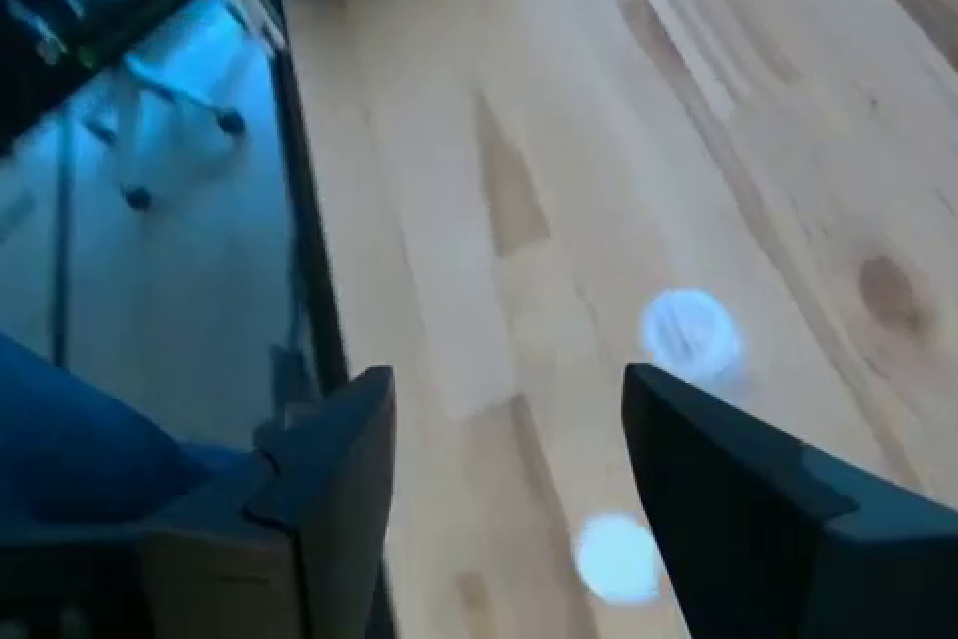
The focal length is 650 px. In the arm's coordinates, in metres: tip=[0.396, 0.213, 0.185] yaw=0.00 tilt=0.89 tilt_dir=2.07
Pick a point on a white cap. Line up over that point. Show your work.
White cap: pixel (692, 341)
Going straight down, the gripper lands at: (724, 484)
Gap right in the image ~ 0.006 m (as if seen from straight overhead; perspective puts the point's pixel left of the landing spot)
Gap up in the image ~ 0.044 m
Image right, in the arm's axes = (cos(yaw), sin(yaw)) = (cos(0.00), sin(0.00)) = (1.000, 0.000)
Image up, in the arm's axes = (-sin(yaw), cos(yaw)) = (0.000, 1.000)
Move = gap right * image right + gap up * image up = 0.006 * (1.000, 0.000) + 0.044 * (0.000, 1.000) = (0.006, 0.044) m
Target = tip + move = (0.396, 0.213) + (0.006, 0.044) = (0.402, 0.257) m
Length of the move = sqrt(0.006**2 + 0.044**2) = 0.044 m
Lined up before the move (within 0.02 m)? 0.044 >= 0.02, so no
